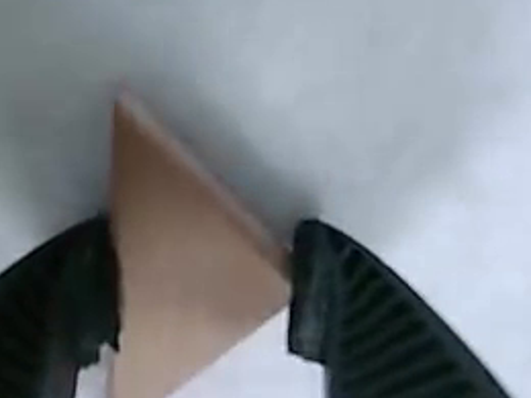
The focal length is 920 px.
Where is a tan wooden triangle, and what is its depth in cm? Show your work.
Position in the image: (174, 245)
Edge pixels: (118, 266), (286, 268)
Span in the image = sqrt((286 - 118)**2 + (268 - 266)**2) = 168 px
Real span ~ 2.2 cm
Distance = focal length * real span / span in the image = 920 * 2.2 / 168 = 12.0 cm
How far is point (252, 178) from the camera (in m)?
0.121
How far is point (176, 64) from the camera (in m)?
0.115
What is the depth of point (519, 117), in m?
0.119
